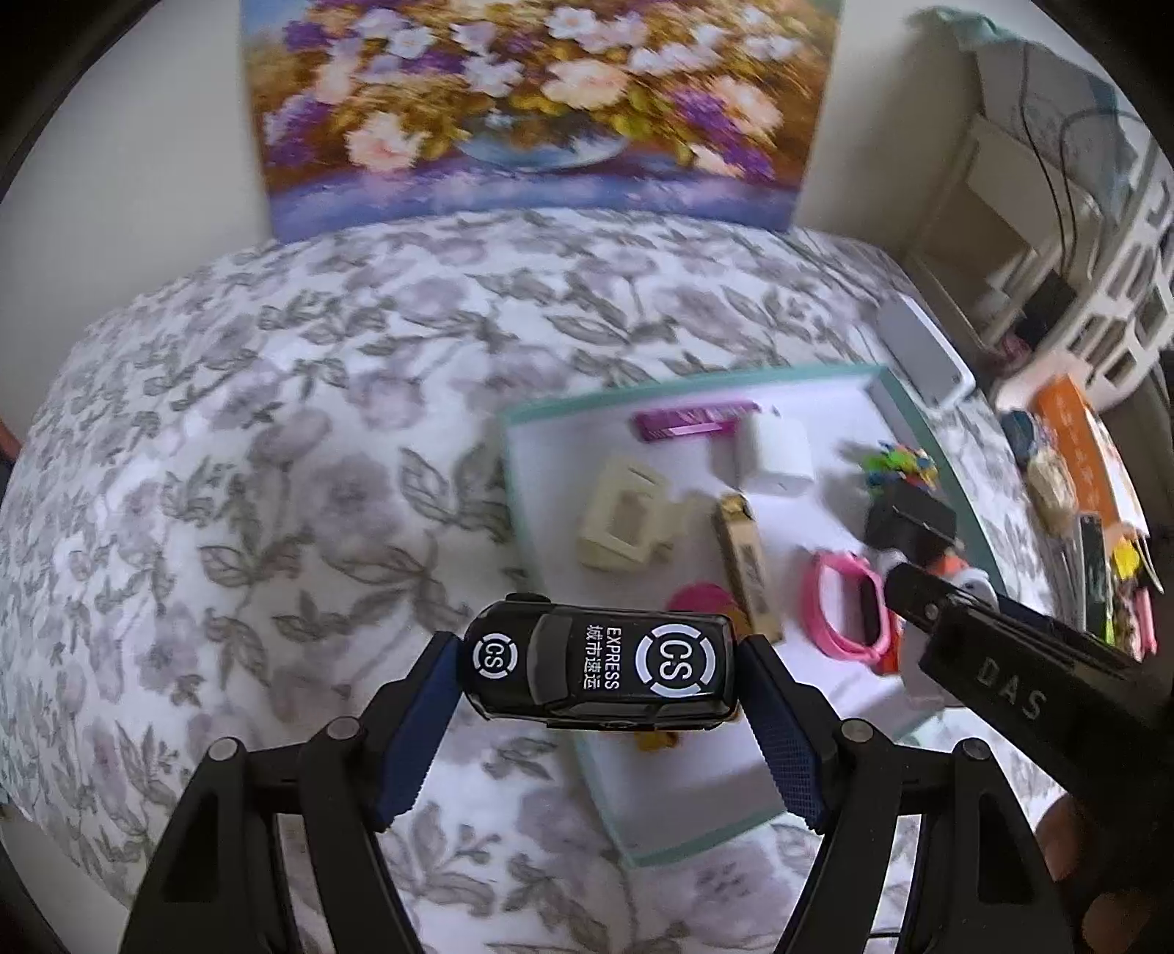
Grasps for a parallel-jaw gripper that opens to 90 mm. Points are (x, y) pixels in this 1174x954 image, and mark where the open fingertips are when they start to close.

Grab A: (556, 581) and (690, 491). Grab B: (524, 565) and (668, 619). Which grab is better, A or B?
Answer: A

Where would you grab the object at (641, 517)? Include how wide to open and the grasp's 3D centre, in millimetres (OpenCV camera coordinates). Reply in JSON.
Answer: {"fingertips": [[570, 504], [691, 550]], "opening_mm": 67, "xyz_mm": [19, 6, 230]}

